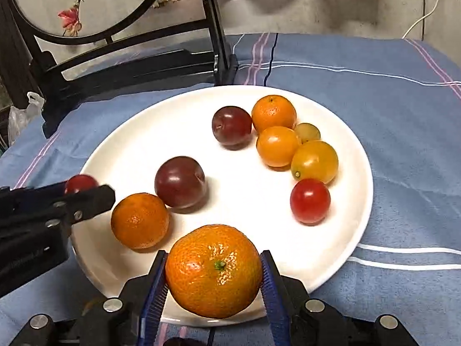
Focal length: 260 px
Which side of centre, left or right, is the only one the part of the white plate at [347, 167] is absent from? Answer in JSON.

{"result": "left"}

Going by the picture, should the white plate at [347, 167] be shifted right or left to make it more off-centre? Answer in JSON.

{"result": "right"}

